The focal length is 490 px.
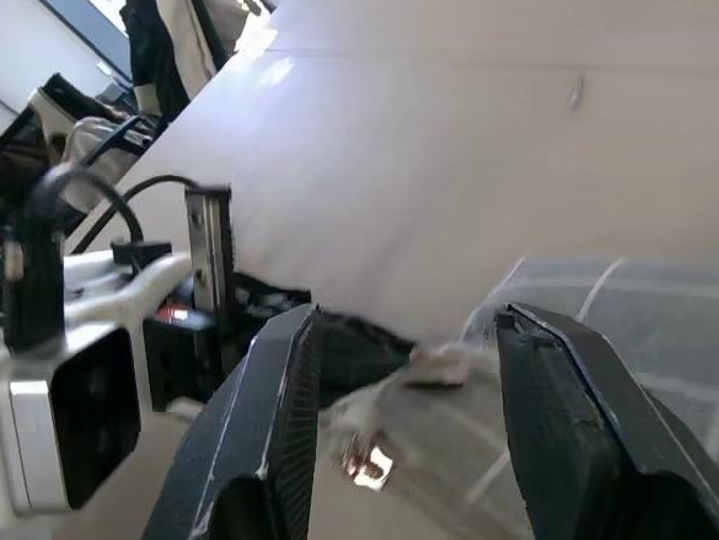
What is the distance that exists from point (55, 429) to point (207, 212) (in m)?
0.082

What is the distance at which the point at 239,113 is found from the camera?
51.7 cm

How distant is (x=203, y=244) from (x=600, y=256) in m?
0.153

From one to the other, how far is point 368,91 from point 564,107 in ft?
0.568

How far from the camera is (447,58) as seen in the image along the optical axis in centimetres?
34.2

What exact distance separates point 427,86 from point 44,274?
0.906 feet

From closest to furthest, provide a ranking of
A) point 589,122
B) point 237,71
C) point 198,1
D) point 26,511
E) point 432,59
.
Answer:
1. point 26,511
2. point 589,122
3. point 432,59
4. point 237,71
5. point 198,1

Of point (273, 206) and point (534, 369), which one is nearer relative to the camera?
point (534, 369)

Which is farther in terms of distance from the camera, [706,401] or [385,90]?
[385,90]

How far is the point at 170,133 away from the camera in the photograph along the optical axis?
24.41 inches

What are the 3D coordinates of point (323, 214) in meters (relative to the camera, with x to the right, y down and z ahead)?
(-0.023, -0.037, 0.324)

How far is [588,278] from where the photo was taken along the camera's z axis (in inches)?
7.43

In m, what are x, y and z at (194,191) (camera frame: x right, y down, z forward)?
(-0.058, -0.028, 0.172)

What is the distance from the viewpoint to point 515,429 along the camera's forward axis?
8.1 centimetres

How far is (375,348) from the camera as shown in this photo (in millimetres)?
172

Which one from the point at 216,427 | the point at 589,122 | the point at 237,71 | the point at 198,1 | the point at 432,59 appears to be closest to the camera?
the point at 216,427

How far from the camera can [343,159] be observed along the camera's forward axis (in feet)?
1.145

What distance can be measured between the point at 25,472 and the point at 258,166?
32.6 cm

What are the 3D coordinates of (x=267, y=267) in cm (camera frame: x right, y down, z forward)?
(-6.2, -0.2, 32.9)

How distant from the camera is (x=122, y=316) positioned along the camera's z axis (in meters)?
0.166

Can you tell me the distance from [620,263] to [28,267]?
0.655 ft

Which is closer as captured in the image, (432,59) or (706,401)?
(706,401)

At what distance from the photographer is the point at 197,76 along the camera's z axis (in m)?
0.962
